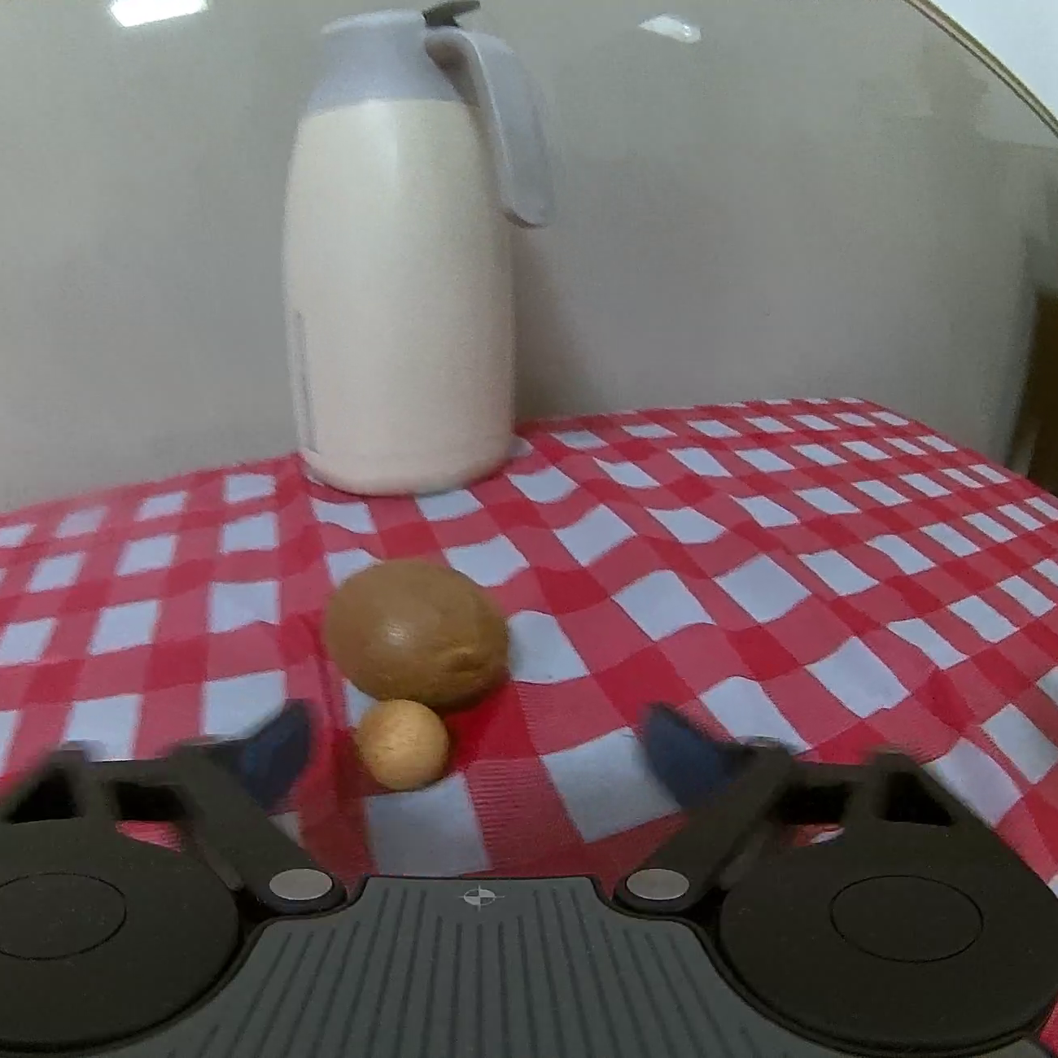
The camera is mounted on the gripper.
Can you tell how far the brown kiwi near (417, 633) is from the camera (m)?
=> The depth is 0.167 m.
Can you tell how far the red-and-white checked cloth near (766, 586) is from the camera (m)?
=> The depth is 0.237 m.
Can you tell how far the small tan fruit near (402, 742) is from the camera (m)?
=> The depth is 0.151 m.
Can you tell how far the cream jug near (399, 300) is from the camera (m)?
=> The depth is 0.263 m.
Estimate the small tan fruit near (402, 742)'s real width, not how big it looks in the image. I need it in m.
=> I'd put it at 0.025 m.
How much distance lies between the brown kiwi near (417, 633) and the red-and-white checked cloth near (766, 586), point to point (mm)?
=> Close to 155 mm.
